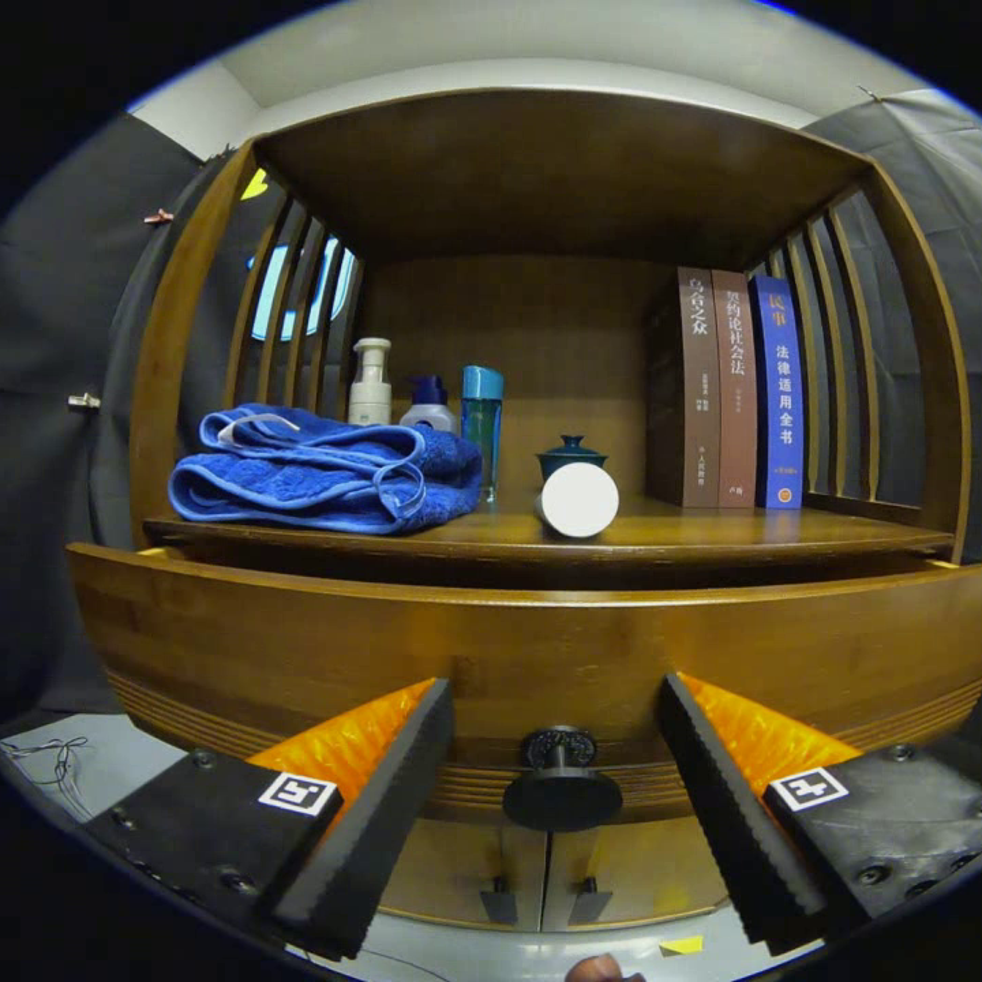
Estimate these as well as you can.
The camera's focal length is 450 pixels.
Suppose a robot must pull the blue towel @ (304, 472), not push it, so it ends up further off-centre in the image. Which side of the blue towel @ (304, 472) should the gripper hold, left or right?
left

Which side edge of the image is the blue towel @ (304, 472) close to, right or left?
left

